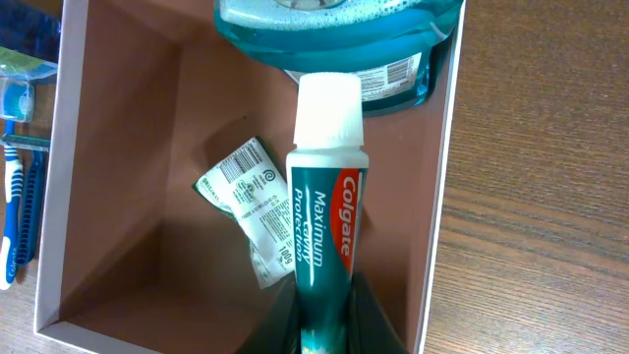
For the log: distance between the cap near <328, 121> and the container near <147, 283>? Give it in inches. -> 9.2
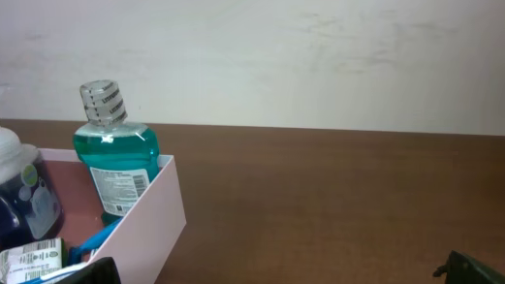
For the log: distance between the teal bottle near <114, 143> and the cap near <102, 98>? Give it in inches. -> 1.6
